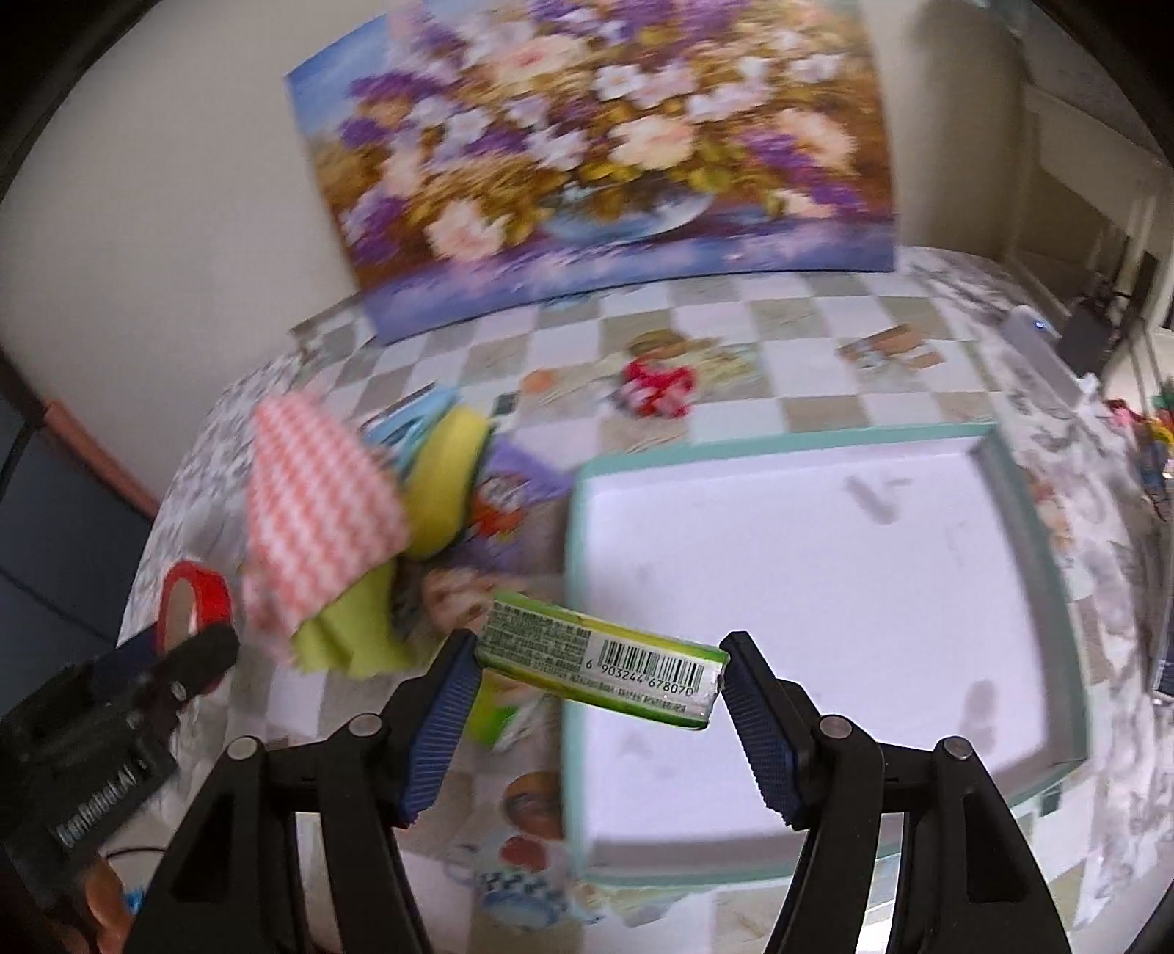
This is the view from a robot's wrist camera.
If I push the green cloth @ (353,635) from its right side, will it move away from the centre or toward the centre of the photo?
away from the centre
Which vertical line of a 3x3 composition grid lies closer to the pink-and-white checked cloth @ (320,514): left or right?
left
